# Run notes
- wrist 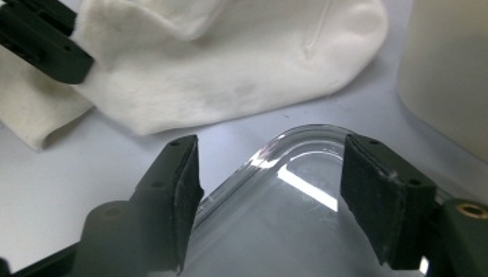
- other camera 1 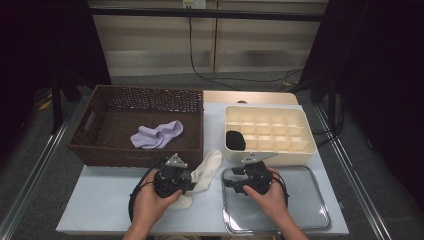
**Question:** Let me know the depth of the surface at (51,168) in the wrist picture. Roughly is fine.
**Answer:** 0.16 m

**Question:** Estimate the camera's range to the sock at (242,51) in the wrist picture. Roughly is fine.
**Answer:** 0.16 m

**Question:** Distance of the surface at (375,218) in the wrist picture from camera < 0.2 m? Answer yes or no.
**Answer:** yes

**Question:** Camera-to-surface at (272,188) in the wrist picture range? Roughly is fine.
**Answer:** 0.13 m

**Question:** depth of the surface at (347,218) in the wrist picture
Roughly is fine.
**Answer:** 0.12 m

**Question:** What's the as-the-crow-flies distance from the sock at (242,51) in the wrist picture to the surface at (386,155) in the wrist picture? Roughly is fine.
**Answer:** 0.10 m

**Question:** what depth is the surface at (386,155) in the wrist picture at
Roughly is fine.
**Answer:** 0.08 m

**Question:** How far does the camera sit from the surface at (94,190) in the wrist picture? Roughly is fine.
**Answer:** 0.15 m

